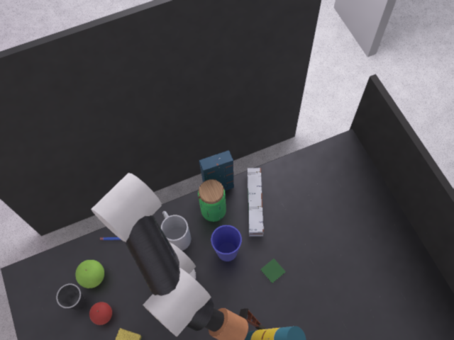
1. Please tell me the depth of the cup at 226,242 as seen from the camera. I need it in feet.
In camera coordinates, the cup at 226,242 has a depth of 5.0 ft.
2. Please tell me the depth of the box at 255,202 as seen from the camera. I need it in feet.
The z-distance from the camera to the box at 255,202 is 5.0 ft.
3. Give me the range from the camera to pixel 8,37. I need it in feet.
Looking through the camera, pixel 8,37 is about 8.7 ft away.
4. How far away does the tile at 272,270 sit from the point where this was shot? I need it in feet.
From where the picture was taken, the tile at 272,270 is about 4.9 ft away.
5. Figure out whether pixel 174,318 or pixel 116,100 is nearer the camera.
Measured from the camera, the closer of pixel 116,100 and pixel 174,318 is pixel 174,318.
6. How far are the cup at 226,242 and the tile at 272,270 from each other? I need it in feet.
The actual distance between the cup at 226,242 and the tile at 272,270 is close to 0.5 ft.
7. Please estimate how far the box at 255,202 lies from pixel 78,268. I need it in feet.
Measured in 3D, the distance from the box at 255,202 to pixel 78,268 is 1.8 ft.
